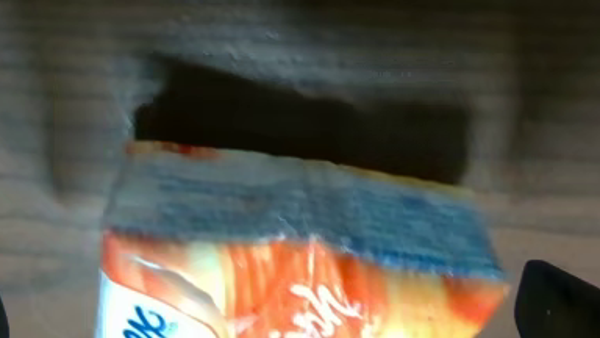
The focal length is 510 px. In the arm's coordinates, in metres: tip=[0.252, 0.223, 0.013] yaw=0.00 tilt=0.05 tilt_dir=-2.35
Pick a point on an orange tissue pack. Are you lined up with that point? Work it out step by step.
Orange tissue pack: at (291, 291)
Spot straight below the gripper: (247, 318)
Offset right in the image ≈ 0.008 m
Offset up in the image ≈ 0.012 m
Image right, in the arm's axes = (cos(yaw), sin(yaw)) = (cos(0.00), sin(0.00)) = (1.000, 0.000)
Image up, in the arm's axes = (-sin(yaw), cos(yaw)) = (0.000, 1.000)
Move = offset right × image right + offset up × image up = 0.008 × (1.000, 0.000) + 0.012 × (0.000, 1.000) = (0.008, 0.012) m
Target = tip + move = (0.252, 0.223) + (0.008, 0.012) = (0.260, 0.235) m
Length of the move = √(0.008² + 0.012²) = 0.014 m
Lined up (within 0.02 m)? 0.014 < 0.02, so yes
